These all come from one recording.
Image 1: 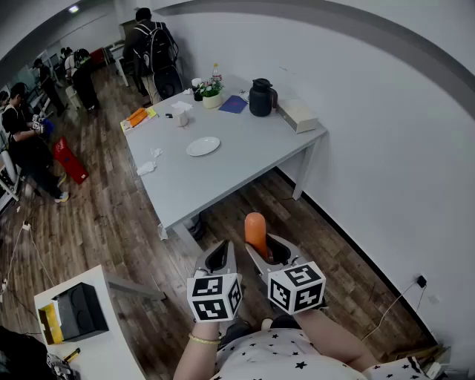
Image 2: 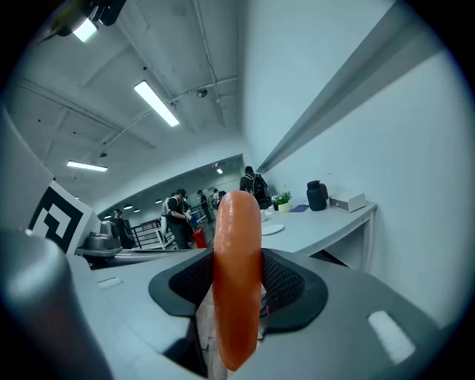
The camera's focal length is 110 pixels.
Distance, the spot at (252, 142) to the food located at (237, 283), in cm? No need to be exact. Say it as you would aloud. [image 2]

Two hundred fifty-one centimetres.

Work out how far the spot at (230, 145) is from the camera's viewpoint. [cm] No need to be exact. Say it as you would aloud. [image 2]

Three hundred nine centimetres.

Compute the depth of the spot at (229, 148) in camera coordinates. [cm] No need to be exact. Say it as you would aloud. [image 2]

Three hundred nine centimetres.

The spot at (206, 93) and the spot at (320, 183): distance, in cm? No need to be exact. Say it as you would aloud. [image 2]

Two hundred nine centimetres.

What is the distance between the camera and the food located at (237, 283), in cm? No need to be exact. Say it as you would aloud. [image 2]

Eight centimetres.

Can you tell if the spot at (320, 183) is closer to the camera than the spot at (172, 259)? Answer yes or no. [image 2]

No.

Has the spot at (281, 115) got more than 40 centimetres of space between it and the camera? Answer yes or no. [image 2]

Yes.

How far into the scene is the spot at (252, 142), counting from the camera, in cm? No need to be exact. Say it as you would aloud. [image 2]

Two hundred thirty centimetres.

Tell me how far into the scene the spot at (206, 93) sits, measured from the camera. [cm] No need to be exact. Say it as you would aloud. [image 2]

One hundred forty-eight centimetres.

